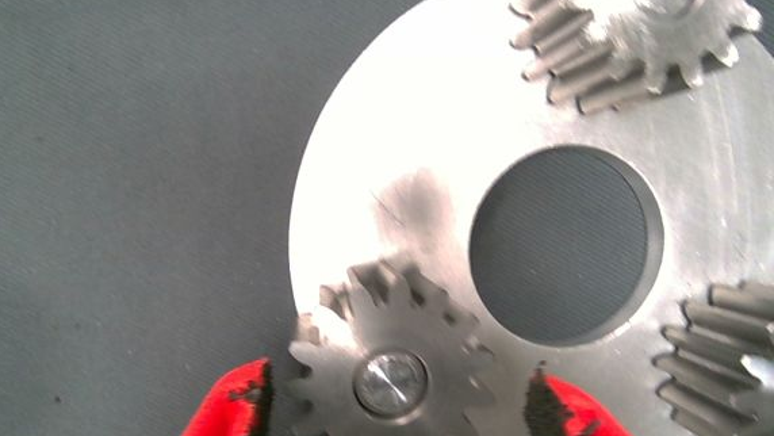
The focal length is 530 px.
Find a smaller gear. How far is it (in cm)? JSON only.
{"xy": [393, 356], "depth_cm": 9.9}
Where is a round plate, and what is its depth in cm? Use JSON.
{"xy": [432, 115], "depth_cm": 13.3}
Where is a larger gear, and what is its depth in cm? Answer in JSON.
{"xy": [628, 4], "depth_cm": 10.6}
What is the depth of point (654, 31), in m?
0.106
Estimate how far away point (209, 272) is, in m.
0.139
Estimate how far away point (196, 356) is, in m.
0.141
